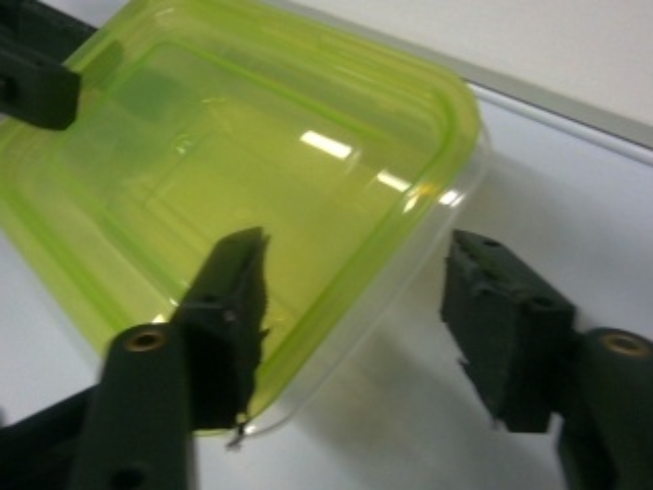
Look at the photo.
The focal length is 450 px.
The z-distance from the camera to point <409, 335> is 5.5 inches.
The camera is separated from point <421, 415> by 5.0 inches.
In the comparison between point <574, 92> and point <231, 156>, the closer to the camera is point <574, 92>.
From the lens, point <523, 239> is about 5.7 inches away.
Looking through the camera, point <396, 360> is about 5.4 inches away.
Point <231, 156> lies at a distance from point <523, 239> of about 4.3 inches.
